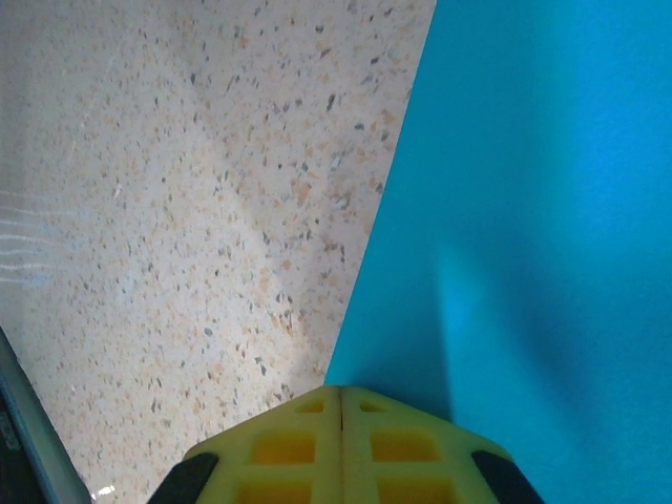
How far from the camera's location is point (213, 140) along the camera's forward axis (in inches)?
5.53

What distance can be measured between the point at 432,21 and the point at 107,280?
0.177 metres

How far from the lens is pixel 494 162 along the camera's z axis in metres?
0.075

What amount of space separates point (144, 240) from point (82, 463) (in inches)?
4.75

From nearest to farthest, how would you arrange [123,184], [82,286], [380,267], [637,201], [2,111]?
[637,201], [380,267], [123,184], [82,286], [2,111]

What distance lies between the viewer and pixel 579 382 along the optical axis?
67mm

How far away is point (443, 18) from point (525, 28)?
1.8cm

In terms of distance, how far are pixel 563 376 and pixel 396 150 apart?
5.3cm

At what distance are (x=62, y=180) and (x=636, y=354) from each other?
28.1cm

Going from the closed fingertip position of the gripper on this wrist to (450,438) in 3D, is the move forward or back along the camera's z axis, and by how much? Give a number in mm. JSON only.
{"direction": "back", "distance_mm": 25}

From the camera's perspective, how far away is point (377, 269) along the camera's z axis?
3.53 inches

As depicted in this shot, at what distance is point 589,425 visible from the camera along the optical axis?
0.066 meters

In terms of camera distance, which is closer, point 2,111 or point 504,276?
point 504,276

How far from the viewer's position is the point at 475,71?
0.078 m

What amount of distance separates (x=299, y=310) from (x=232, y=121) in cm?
6.8

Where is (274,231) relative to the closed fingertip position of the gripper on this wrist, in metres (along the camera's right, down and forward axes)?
(-0.019, -0.042, 0.025)

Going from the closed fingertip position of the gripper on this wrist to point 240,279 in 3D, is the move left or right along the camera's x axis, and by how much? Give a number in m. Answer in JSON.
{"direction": "left", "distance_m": 0.031}

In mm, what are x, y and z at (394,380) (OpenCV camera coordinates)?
(12, 26, 87)

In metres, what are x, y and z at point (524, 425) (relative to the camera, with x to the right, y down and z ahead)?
(0.033, 0.030, 0.072)

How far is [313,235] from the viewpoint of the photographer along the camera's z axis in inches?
4.25

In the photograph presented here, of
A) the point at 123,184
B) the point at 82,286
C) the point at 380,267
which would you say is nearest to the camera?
the point at 380,267

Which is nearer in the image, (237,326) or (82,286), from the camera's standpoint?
(237,326)

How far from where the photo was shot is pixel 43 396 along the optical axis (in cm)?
24.3

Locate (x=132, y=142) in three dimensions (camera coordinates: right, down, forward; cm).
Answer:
(-9.1, -5.1, 18.2)

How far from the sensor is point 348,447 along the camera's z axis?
0.214 feet

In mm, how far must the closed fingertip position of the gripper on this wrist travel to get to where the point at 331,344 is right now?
16

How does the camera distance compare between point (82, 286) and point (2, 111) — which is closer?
point (82, 286)
